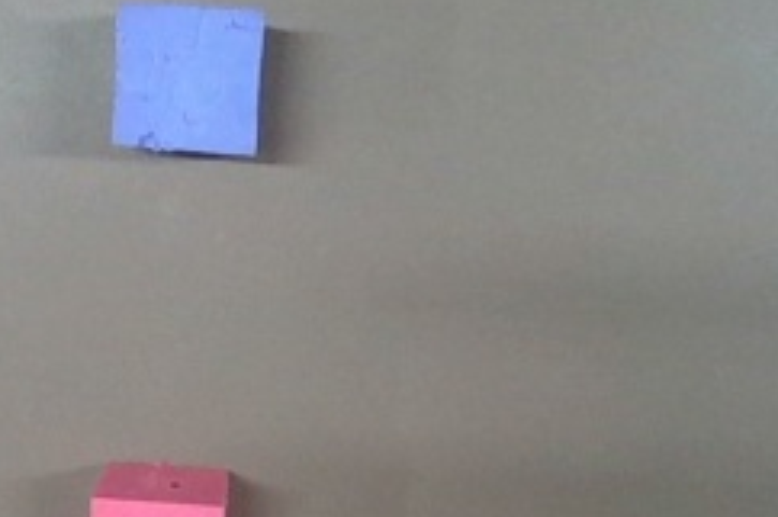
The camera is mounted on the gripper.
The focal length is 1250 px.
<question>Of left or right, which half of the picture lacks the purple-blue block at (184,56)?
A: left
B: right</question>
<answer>B: right</answer>
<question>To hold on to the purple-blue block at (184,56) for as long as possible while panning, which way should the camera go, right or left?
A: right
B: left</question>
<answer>B: left</answer>
